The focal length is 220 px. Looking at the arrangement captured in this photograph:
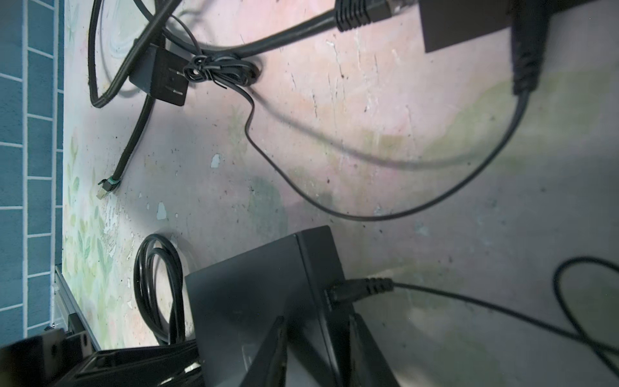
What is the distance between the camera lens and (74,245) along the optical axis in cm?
42.6

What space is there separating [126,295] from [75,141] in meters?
0.32

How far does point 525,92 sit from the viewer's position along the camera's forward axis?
0.06m

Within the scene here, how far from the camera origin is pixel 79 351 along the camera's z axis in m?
0.12

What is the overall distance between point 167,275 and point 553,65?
0.932 feet

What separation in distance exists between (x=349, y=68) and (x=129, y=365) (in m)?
0.19

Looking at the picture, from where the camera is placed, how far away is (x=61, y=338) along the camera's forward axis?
0.12 metres

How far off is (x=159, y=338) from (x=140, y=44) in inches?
9.13

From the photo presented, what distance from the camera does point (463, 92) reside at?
3.15 inches

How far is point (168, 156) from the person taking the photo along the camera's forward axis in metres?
0.21

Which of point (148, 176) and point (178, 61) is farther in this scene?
point (148, 176)

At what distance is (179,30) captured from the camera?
0.623ft

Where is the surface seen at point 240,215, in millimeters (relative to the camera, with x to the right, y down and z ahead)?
(-52, 9, 151)

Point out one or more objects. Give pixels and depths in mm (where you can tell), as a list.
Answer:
- black cable coil (157, 288)
- loose network plug (107, 187): 272 mm
- black plug (355, 289): 87 mm
- power adapter (160, 76): 168 mm

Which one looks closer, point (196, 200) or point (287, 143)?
point (287, 143)

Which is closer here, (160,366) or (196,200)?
(160,366)

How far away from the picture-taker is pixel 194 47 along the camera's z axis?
0.543ft

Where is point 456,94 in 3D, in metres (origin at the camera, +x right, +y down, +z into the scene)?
(0.053, -0.038, 0.081)
